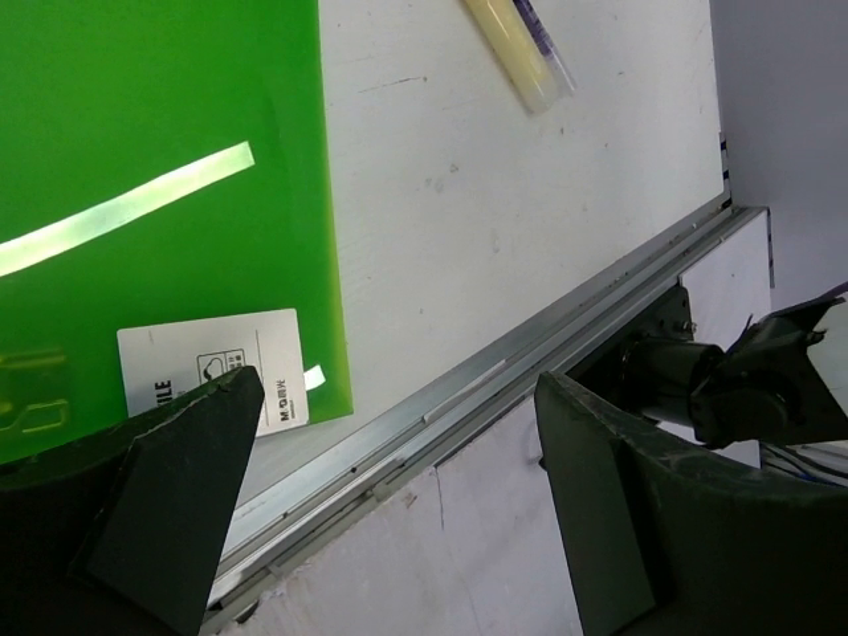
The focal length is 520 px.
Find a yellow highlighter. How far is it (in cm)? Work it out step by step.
Position in the image: (510, 40)
Edges: (500, 58), (533, 39)
Span in the image = √((533 − 500)² + (58 − 39)²) = 38 px
True span ≈ 2.3 cm
Depth = focal length × true span / span in the image = 520 × 2.3 / 38 = 31.5 cm
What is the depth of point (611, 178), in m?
0.378
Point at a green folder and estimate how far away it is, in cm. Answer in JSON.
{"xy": [125, 92], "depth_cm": 18.7}
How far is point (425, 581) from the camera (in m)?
0.303
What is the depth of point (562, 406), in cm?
12.4
